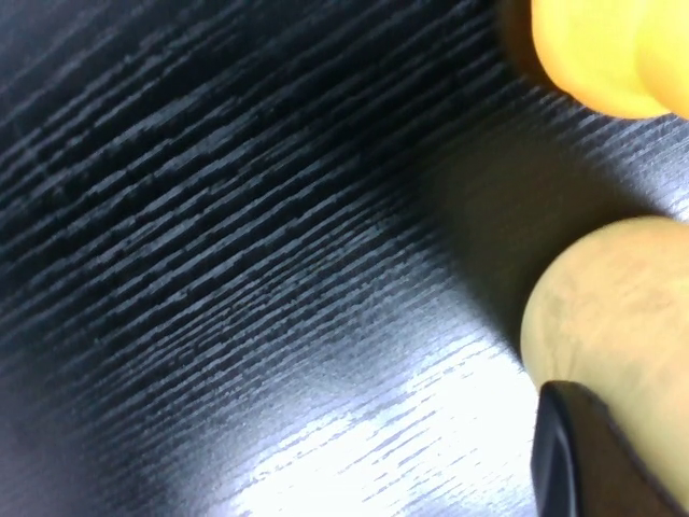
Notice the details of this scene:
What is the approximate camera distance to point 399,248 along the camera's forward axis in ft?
0.517

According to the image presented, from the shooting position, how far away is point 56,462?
16.3cm

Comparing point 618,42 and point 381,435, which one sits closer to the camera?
point 618,42

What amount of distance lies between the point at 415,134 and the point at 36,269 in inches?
3.61

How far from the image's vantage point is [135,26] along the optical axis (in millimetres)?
138

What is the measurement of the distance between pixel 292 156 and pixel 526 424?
0.094 m

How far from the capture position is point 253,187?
5.90 inches

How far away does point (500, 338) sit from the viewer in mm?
167

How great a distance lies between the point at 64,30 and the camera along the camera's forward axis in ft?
0.451

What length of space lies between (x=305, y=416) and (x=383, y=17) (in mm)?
97

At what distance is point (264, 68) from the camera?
14.3 cm

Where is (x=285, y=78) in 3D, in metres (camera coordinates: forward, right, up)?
(0.144, -0.013, 0.041)

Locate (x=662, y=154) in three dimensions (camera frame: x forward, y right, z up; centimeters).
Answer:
(15.8, 7.6, 2.6)

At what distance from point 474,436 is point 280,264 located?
0.070 meters

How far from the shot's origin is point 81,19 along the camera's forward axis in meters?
0.137

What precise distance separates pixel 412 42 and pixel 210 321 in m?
0.079

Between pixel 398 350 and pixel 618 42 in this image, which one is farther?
pixel 398 350

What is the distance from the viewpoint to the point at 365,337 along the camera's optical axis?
16.3 cm

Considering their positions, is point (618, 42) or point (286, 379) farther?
point (286, 379)

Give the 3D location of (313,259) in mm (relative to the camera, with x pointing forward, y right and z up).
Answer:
(156, -8, 1)
